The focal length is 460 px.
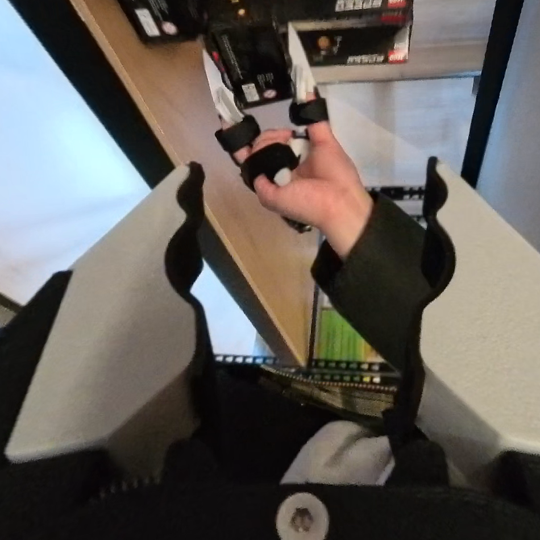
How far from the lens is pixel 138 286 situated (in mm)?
91

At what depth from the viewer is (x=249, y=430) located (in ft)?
1.222

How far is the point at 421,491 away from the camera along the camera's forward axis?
0.183 feet

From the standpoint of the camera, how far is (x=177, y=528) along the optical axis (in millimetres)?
56

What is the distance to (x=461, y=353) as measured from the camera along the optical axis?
7.3 centimetres

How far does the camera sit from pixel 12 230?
1053 millimetres

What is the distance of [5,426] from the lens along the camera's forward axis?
2.84 inches

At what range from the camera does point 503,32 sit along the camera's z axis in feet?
2.911

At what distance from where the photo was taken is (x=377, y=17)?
0.493 m
